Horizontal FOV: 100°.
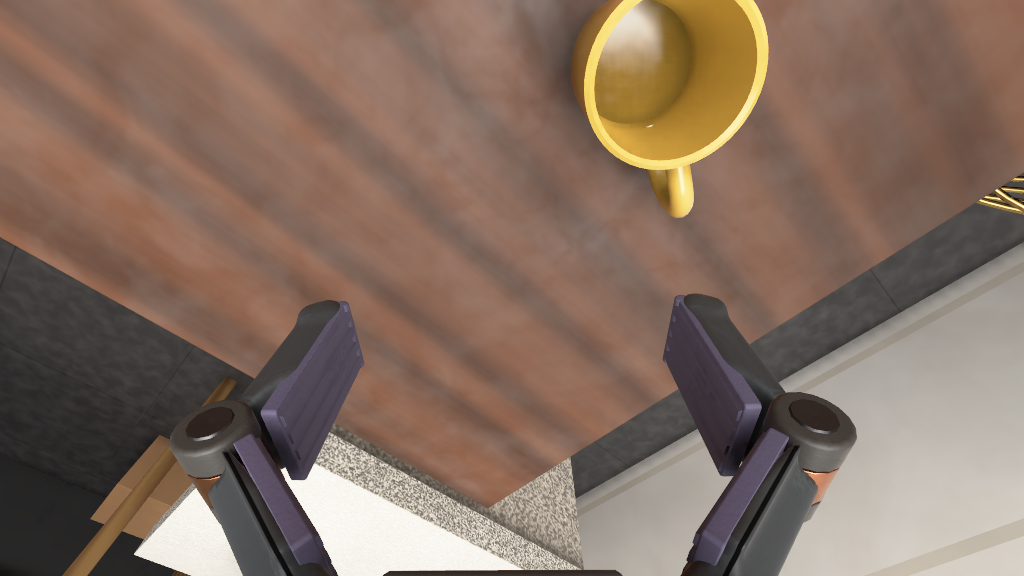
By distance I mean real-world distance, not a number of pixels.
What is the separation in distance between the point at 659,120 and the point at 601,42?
84mm

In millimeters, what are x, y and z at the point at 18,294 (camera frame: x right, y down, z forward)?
(-1450, 19, 1277)

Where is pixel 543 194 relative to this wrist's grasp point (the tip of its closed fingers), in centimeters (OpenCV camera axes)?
(2.0, -7.1, 13.6)

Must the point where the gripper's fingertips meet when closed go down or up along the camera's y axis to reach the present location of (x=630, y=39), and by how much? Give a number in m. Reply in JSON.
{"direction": "up", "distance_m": 0.140}

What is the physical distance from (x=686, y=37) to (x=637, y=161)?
0.090m

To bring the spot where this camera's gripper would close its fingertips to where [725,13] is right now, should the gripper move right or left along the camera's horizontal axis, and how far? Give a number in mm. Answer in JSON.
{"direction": "right", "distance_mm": 84}

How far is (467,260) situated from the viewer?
0.974 ft

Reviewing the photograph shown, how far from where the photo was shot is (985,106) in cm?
24.2

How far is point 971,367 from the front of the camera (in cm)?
107.2

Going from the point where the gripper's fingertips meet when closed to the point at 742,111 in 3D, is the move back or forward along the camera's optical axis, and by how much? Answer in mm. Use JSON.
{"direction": "forward", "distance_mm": 39}

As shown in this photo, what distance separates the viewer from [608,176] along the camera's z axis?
265 millimetres

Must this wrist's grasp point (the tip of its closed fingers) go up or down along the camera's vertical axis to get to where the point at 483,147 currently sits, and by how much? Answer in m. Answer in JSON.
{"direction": "up", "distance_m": 0.096}

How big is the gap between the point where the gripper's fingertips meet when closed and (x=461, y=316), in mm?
189

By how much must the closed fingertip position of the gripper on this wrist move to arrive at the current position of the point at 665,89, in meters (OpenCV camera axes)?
(0.083, -0.120, 0.099)

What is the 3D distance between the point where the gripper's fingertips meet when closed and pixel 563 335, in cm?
19.9

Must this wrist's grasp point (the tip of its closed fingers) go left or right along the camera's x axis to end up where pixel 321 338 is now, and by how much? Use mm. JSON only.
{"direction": "left", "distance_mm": 50}

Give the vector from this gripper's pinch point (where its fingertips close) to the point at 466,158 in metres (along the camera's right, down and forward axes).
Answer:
(-0.027, -0.090, 0.125)

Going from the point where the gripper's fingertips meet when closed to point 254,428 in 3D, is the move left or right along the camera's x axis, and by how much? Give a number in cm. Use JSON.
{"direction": "left", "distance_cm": 5.4}

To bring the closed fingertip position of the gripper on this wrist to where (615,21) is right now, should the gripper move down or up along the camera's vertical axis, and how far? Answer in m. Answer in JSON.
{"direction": "up", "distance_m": 0.110}

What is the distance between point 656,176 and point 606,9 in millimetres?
89
